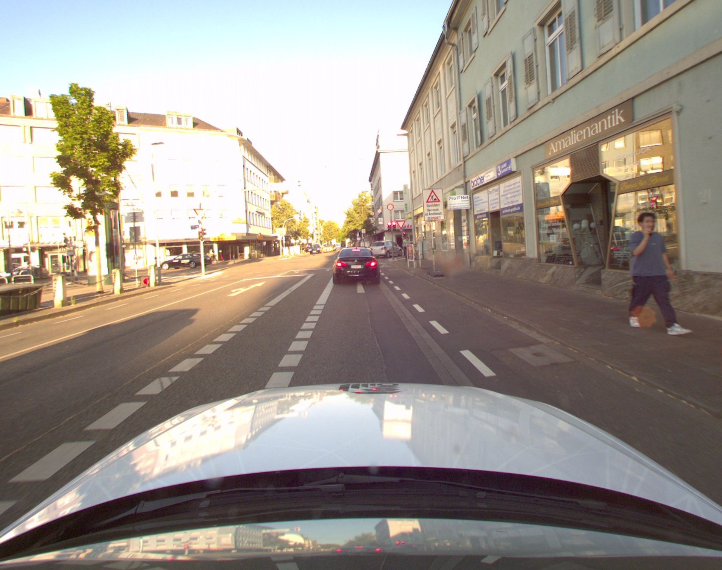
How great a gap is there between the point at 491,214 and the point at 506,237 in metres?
1.08

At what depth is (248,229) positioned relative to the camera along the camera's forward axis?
50050mm

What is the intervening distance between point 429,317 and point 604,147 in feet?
17.0

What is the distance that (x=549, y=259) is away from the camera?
402 inches

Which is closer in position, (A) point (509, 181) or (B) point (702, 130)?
(B) point (702, 130)

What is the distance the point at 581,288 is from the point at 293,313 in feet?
22.3

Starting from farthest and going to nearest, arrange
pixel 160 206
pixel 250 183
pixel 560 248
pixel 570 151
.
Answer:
pixel 250 183 → pixel 160 206 → pixel 560 248 → pixel 570 151

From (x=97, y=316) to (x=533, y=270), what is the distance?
12499mm

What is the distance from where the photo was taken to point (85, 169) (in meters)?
14.0

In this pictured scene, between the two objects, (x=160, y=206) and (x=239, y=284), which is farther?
(x=160, y=206)

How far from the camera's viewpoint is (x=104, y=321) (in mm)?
8974

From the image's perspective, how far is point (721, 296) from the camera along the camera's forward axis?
5.32 meters

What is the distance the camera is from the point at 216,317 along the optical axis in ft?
27.7

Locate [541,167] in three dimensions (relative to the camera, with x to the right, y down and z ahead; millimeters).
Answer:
(5062, -3246, 9834)

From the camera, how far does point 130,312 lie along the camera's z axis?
1033 cm

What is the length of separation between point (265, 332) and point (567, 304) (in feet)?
19.2

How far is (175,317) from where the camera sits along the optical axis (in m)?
8.56

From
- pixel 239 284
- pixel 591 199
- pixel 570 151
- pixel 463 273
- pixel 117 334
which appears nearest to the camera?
pixel 117 334

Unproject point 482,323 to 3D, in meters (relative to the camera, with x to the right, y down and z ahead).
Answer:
(2.16, 0.65, 6.55)

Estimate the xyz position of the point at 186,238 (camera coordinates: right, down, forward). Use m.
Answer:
(-20.55, -5.45, 43.06)

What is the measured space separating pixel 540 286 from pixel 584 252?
87.6 inches

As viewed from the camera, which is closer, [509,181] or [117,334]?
[117,334]

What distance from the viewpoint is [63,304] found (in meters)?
12.2
